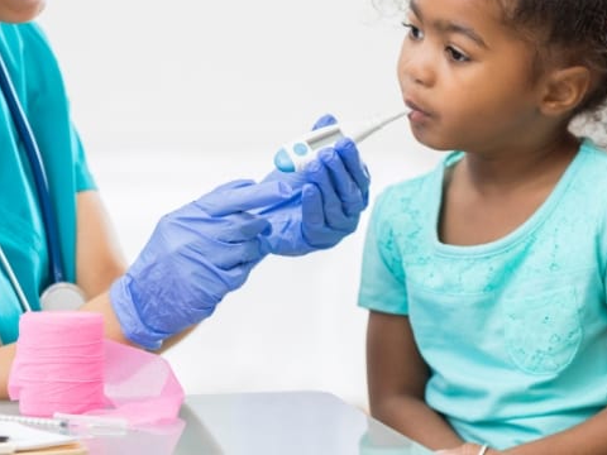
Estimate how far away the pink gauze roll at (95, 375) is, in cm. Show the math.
Opposite edges: (8, 377), (183, 393)
True size parallel to the image plane ~ 13.2 cm
Size in the image = sqrt((183 - 8)**2 + (393 - 377)**2) = 176 px
Focal length ~ 2400 px
Distance = focal length * true size / size in the image = 2400 * 13.2 / 176 = 180.0 cm
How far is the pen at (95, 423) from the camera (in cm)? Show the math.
Opposite edges: (54, 418), (129, 425)
True size parallel to the image plane ~ 5.6 cm
Size in the image = sqrt((129 - 54)**2 + (425 - 418)**2) = 75 px
Distance = focal length * true size / size in the image = 2400 * 5.6 / 75 = 179.2 cm
